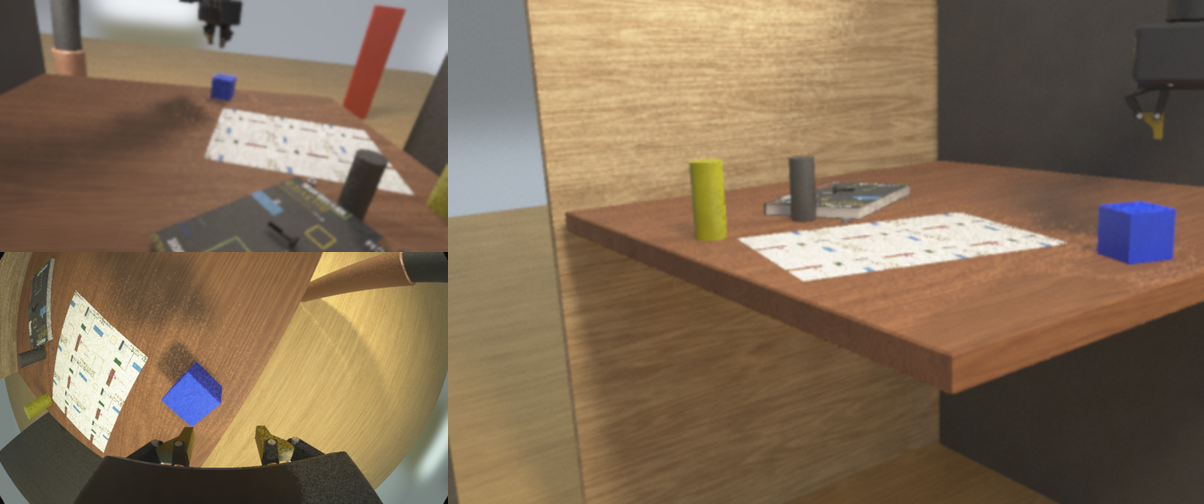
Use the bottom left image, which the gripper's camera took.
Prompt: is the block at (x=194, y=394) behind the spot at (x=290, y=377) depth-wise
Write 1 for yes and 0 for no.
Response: 0

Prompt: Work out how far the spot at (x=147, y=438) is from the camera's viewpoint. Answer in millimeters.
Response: about 250 mm

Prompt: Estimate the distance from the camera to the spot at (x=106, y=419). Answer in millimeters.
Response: about 241 mm

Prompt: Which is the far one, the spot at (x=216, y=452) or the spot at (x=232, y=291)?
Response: the spot at (x=216, y=452)

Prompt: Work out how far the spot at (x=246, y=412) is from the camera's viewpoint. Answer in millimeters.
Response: about 923 mm

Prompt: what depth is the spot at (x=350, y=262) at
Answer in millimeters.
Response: about 584 mm

